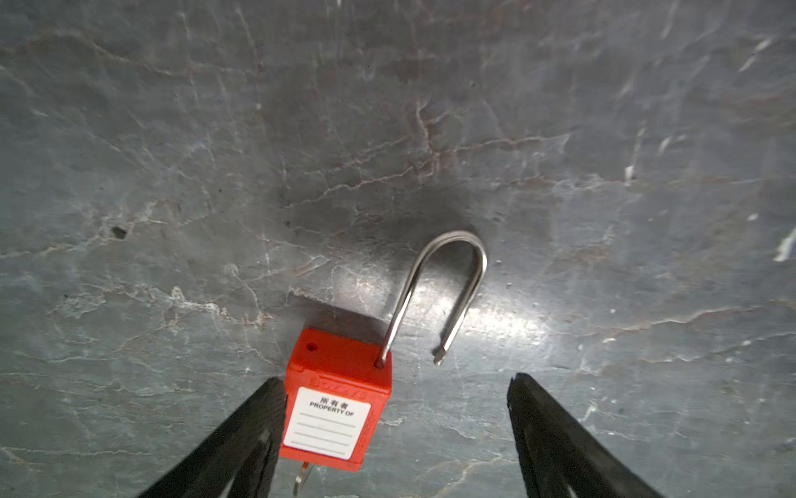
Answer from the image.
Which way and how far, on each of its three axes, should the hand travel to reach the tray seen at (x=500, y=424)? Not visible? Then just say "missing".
missing

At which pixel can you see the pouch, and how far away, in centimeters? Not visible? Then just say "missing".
missing

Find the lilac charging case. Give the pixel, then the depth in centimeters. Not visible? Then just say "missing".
missing

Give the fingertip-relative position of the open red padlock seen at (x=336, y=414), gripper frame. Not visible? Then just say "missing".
Left: 2.2 centimeters / down: 1.5 centimeters / forward: 0.5 centimeters.

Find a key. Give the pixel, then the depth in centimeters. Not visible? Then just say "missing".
(x=302, y=476), 14.7 centimeters

